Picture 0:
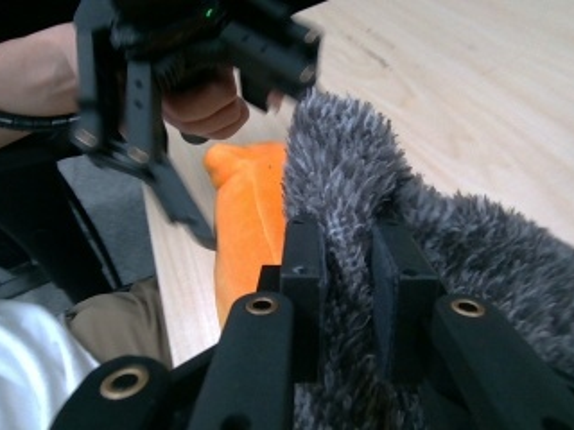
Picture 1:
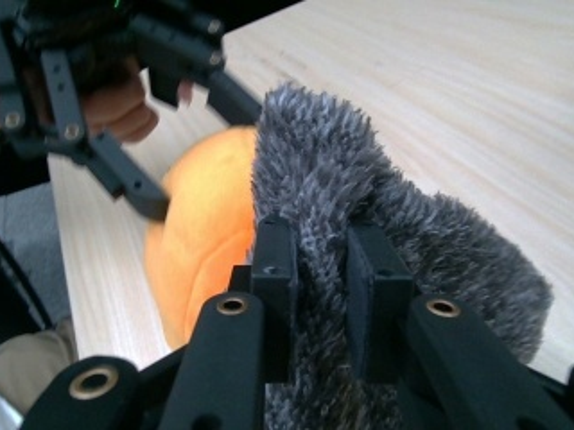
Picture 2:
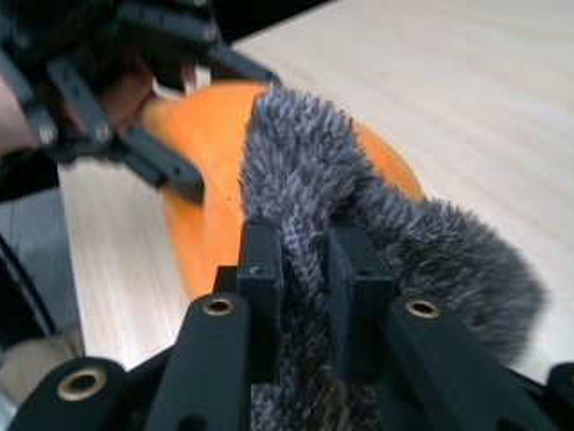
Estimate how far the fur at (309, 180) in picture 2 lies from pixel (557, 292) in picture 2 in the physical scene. Just about 193mm.
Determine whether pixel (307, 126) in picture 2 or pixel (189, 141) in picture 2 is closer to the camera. Pixel (307, 126) in picture 2 sits closer.
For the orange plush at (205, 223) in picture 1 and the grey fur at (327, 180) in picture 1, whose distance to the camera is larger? The orange plush is the farther one.
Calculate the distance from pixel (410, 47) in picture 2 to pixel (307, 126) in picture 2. Roughly 395mm in a straight line.
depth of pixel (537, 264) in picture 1 224mm from the camera.
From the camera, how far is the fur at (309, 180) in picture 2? It's about 99mm away.
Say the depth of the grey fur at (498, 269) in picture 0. Looks like 99mm.
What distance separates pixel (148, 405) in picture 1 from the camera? That's 61mm.
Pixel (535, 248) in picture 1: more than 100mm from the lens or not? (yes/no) Yes.
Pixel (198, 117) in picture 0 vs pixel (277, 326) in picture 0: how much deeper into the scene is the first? Depth difference is 155mm.
